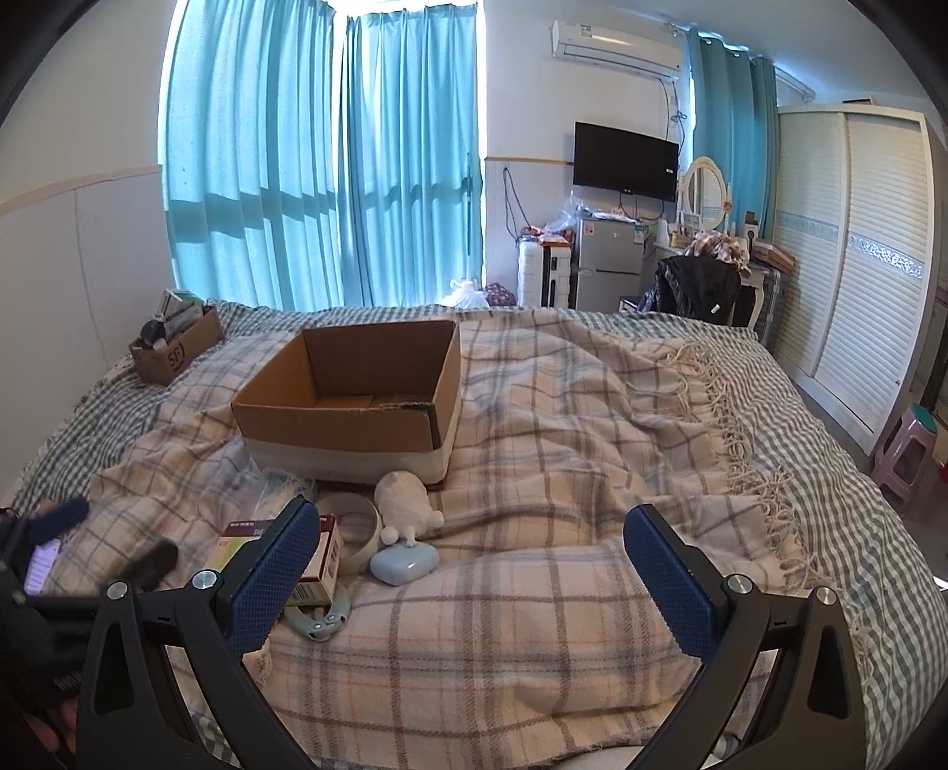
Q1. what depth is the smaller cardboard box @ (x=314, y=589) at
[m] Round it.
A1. About 0.20 m.

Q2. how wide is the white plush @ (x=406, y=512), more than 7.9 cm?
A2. no

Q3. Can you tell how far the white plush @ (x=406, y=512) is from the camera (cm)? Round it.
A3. Roughly 29 cm from the viewpoint.

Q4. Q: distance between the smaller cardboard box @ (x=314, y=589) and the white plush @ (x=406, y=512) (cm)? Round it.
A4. The distance is about 11 cm.

